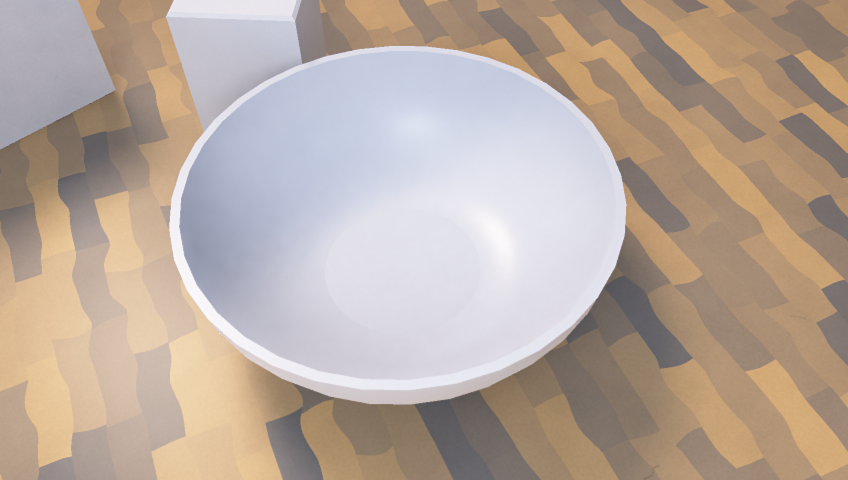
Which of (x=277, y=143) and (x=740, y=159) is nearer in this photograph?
(x=277, y=143)

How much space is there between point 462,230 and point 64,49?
0.184m

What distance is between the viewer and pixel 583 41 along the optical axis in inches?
14.42

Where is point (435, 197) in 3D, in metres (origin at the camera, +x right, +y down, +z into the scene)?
(0.005, -0.017, 0.299)

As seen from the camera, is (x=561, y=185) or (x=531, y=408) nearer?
(x=531, y=408)

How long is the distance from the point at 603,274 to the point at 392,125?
0.117 meters

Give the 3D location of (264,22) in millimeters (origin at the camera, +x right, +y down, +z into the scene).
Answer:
(-59, -80, 280)

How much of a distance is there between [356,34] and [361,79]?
87 mm

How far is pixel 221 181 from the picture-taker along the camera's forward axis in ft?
0.880

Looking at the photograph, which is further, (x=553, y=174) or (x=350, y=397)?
(x=553, y=174)

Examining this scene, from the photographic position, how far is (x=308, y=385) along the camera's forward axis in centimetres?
20.9

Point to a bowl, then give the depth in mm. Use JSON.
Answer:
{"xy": [398, 223], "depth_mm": 292}

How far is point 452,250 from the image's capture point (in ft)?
0.931

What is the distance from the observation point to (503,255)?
28.1 centimetres

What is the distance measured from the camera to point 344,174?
30.0 cm

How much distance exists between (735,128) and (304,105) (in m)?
0.183

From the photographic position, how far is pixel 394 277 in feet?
0.907

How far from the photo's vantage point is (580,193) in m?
0.267
